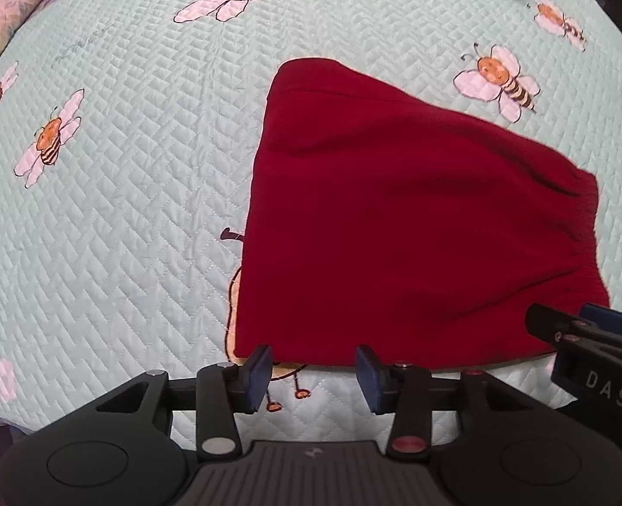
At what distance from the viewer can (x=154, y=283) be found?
23.8cm

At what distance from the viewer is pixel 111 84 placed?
0.309 m

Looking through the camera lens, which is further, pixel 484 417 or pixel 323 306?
pixel 323 306

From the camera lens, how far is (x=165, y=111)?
28.6 centimetres

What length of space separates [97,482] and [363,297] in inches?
7.22

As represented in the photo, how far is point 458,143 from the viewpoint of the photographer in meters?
0.228

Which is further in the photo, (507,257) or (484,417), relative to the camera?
(507,257)

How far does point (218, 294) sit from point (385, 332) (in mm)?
123

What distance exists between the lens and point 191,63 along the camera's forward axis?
11.94 inches

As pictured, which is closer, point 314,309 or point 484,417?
point 484,417

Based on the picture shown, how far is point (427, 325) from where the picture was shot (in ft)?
0.662

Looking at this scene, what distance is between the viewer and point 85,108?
0.303 metres

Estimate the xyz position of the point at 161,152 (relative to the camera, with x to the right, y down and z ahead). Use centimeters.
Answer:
(-14.0, -9.6, 27.1)

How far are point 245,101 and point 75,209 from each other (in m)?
0.202

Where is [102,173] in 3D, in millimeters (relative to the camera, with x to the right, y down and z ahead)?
(-209, -83, 271)

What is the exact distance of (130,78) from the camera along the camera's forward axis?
307 millimetres

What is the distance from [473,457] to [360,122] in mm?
235

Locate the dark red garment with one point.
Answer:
[405,221]
